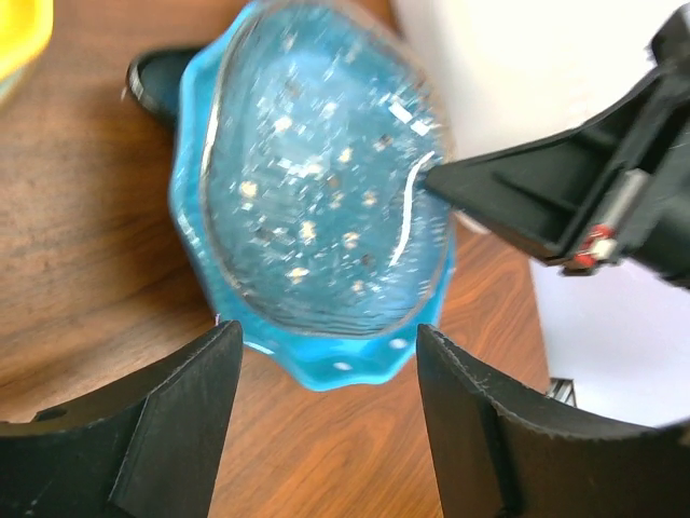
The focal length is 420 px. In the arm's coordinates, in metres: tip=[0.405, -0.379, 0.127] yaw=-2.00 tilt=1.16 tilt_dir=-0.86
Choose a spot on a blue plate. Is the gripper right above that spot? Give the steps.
Blue plate: at (313, 130)
Going straight down, the gripper lands at: (259, 329)
Offset right in the picture ≈ 0.032 m
Offset up in the picture ≈ 0.103 m
Picture right, in the arm's axes = (cos(yaw), sin(yaw)) = (cos(-2.00), sin(-2.00)) = (-0.416, -0.909)
Picture up, in the arm's axes = (-sin(yaw), cos(yaw)) = (0.909, -0.416)
Move = offset right × picture right + offset up × picture up = 0.032 × (-0.416, -0.909) + 0.103 × (0.909, -0.416) = (0.080, -0.072) m
New position = tip + move = (0.405, -0.379) + (0.080, -0.072) = (0.485, -0.451) m
Distance to move = √(0.080² + (-0.072)²) = 0.108 m
Lined up (within 0.02 m)? 0.108 ≥ 0.02, so no
